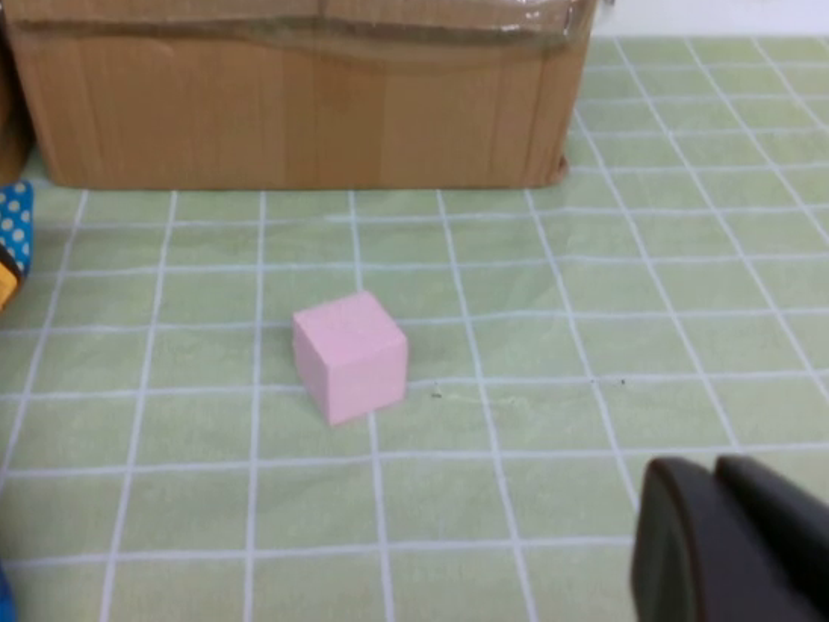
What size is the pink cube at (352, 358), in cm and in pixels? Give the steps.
Actual size ≈ 4.8 cm
Edge pixels: (334, 301), (370, 410)
Size in the image = √((370 − 334)² + (410 − 301)²) = 115 px
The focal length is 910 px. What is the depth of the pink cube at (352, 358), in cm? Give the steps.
Distance = focal length × actual size / size in the image = 910 × 4.8 / 115 = 38.0 cm
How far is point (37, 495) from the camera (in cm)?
35.6
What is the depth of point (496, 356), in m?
0.417
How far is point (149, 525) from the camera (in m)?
0.346
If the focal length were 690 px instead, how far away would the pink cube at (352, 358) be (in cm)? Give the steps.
Distance = focal length × actual size / size in the image = 690 × 4.8 / 115 = 28.8 cm
